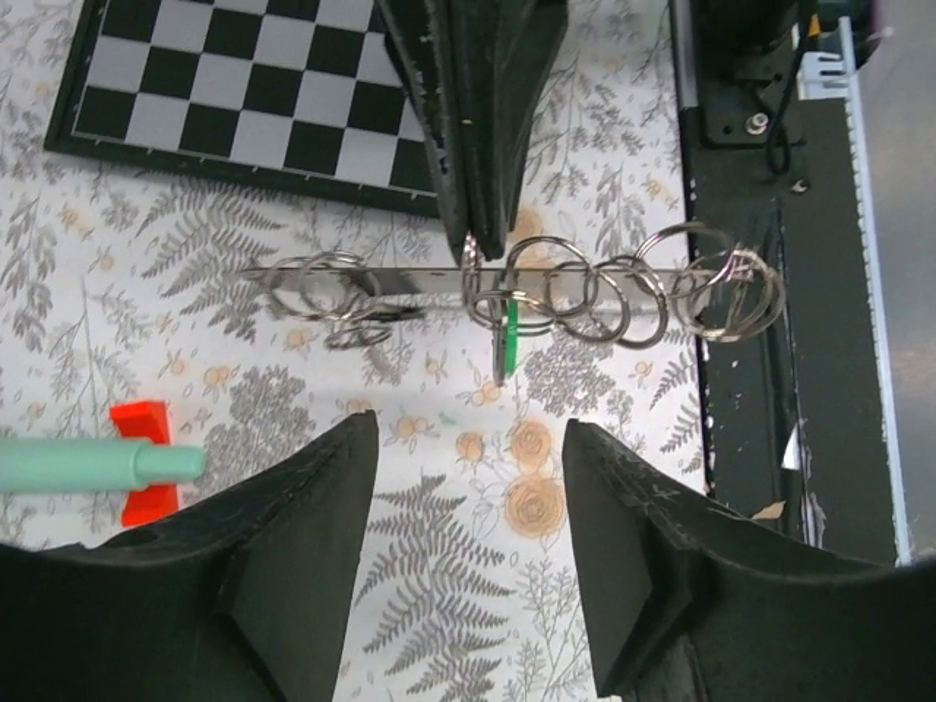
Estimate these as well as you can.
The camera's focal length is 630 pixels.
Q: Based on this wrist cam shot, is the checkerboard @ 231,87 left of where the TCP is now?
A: yes
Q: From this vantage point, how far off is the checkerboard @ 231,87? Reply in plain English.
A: Estimated at 0.421 m.
